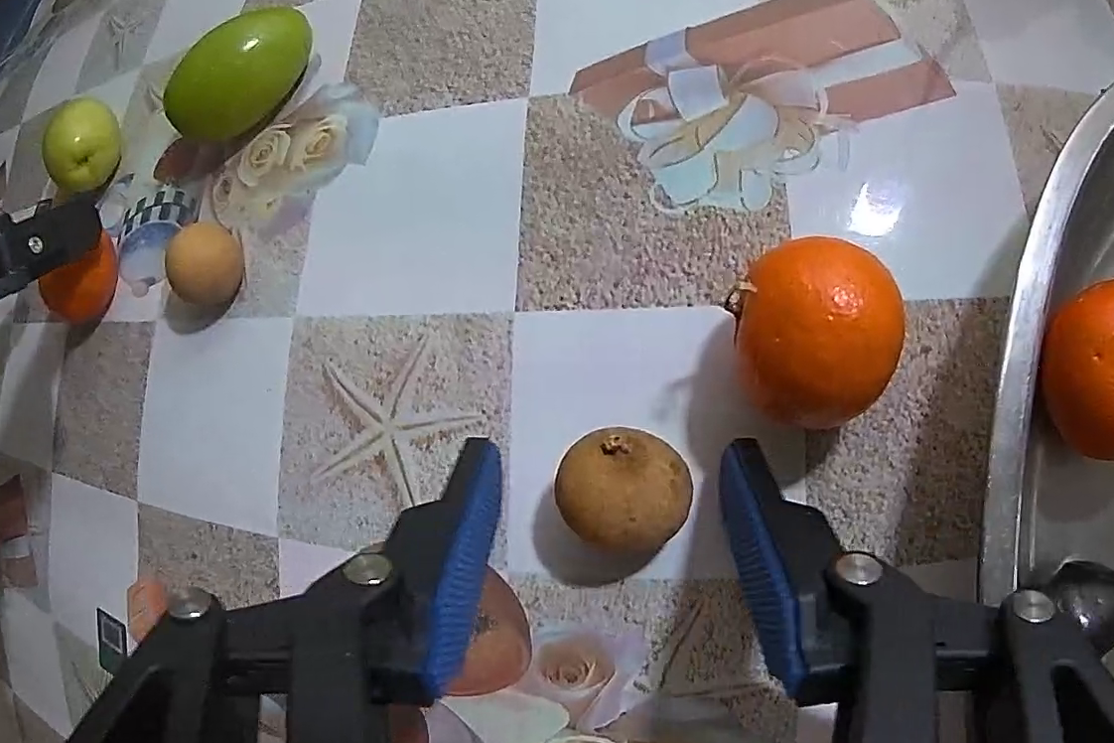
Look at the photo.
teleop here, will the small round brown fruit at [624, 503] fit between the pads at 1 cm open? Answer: no
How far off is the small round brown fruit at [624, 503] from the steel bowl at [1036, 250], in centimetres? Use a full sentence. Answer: The segment joining the steel bowl at [1036, 250] and the small round brown fruit at [624, 503] has a length of 9 cm.
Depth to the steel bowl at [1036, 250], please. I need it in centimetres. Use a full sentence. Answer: The range from the camera to the steel bowl at [1036, 250] is 10 cm.
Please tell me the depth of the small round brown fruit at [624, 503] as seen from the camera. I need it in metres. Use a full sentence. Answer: The z-distance from the camera to the small round brown fruit at [624, 503] is 0.11 m.
